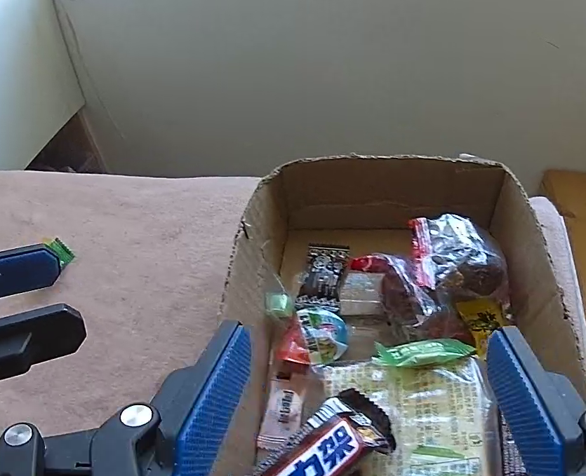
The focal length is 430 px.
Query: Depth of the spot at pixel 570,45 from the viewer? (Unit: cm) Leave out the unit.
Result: 52.6
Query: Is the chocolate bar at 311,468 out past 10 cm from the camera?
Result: Yes.
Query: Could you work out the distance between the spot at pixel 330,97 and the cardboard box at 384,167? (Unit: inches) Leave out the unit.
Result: 18.4
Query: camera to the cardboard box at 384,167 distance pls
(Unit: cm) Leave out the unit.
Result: 28.4
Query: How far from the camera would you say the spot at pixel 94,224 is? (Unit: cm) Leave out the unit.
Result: 37.5
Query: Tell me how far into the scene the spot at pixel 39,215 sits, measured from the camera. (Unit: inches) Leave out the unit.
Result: 15.7
